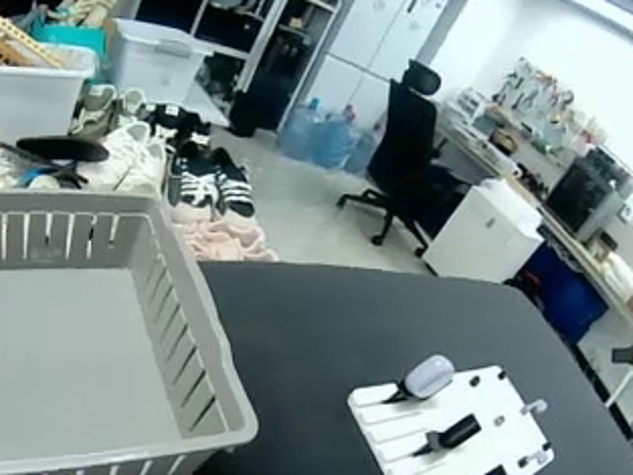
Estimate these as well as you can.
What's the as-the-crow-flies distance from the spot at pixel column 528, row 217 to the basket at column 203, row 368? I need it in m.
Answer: 2.44 meters
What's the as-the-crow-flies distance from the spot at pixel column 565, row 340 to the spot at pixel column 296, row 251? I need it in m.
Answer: 2.12 meters
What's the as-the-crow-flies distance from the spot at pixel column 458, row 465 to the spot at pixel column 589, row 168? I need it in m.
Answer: 2.82 meters
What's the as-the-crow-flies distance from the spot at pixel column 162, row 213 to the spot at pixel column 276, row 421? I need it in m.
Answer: 0.20 meters
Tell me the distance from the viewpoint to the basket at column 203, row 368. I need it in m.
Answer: 0.26 meters
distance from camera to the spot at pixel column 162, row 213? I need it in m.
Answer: 0.34 meters
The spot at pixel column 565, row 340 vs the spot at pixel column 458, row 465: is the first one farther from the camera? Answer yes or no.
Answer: Yes
